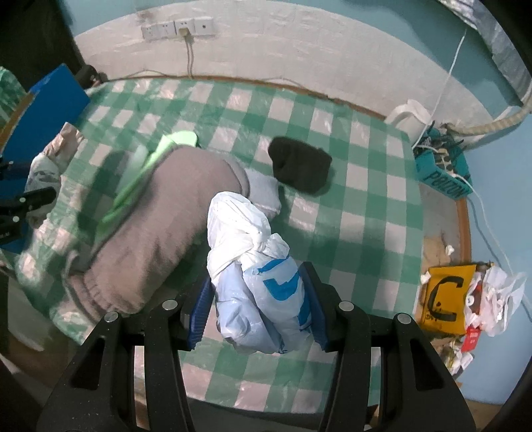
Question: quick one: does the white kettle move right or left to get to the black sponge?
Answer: Left.

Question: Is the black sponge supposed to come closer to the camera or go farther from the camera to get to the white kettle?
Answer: Farther.

